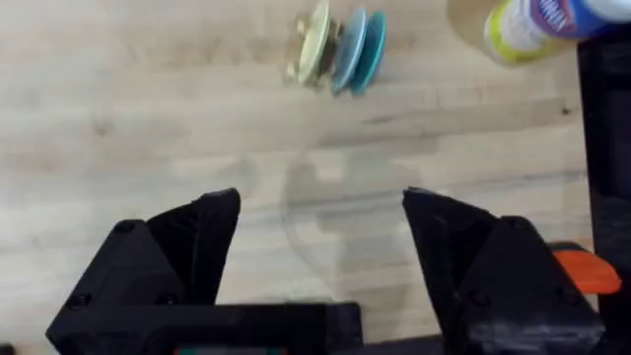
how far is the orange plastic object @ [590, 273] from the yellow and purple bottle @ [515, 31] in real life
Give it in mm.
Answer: 353 millimeters
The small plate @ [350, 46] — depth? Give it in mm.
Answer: 456 millimeters
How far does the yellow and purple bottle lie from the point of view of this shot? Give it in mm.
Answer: 494 millimeters
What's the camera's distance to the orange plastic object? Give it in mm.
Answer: 502 millimeters
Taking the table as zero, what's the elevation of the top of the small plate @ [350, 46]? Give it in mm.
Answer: 127 millimeters
